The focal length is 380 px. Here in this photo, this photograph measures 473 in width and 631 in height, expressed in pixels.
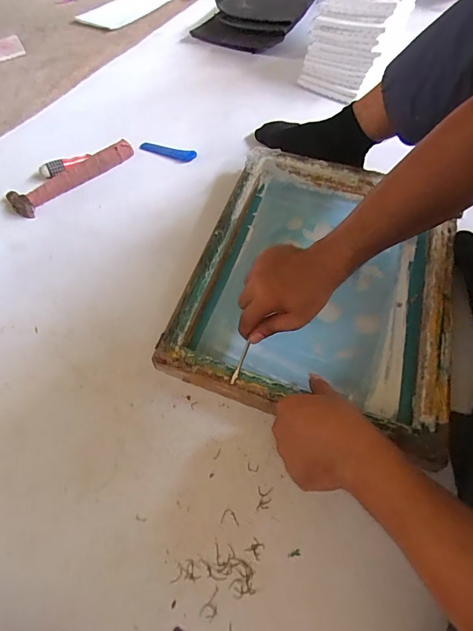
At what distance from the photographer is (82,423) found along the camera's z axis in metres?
0.479

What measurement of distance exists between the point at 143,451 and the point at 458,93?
1.993 feet

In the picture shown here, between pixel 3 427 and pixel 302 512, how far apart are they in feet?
1.208

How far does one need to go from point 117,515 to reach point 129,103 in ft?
2.967

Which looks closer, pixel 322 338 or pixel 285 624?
pixel 285 624

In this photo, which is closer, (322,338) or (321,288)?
(321,288)

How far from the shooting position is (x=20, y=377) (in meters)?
0.509

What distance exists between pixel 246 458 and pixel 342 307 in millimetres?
255

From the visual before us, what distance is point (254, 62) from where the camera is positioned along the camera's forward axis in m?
0.957

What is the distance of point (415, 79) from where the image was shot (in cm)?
52.7

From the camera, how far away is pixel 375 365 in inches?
21.02

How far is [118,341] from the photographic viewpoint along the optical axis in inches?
21.67

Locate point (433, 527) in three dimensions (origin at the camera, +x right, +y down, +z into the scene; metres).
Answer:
(0.138, 0.148, 0.297)

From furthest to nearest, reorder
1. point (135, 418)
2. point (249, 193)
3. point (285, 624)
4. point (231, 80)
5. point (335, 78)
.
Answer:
1. point (231, 80)
2. point (335, 78)
3. point (249, 193)
4. point (135, 418)
5. point (285, 624)

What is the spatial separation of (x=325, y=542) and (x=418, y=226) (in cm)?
35.3

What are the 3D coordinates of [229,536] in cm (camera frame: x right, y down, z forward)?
(-1.0, 22.9, 42.5)

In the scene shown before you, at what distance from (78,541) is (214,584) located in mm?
147

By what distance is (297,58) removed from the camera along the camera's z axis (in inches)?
37.31

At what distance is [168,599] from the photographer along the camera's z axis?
0.392 metres

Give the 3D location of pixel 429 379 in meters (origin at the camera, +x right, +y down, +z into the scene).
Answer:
(0.226, 0.073, 0.481)

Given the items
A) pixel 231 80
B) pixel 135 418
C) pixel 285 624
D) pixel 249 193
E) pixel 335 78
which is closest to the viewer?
pixel 285 624

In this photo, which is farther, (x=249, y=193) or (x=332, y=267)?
(x=249, y=193)

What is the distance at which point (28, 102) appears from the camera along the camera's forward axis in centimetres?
93.6
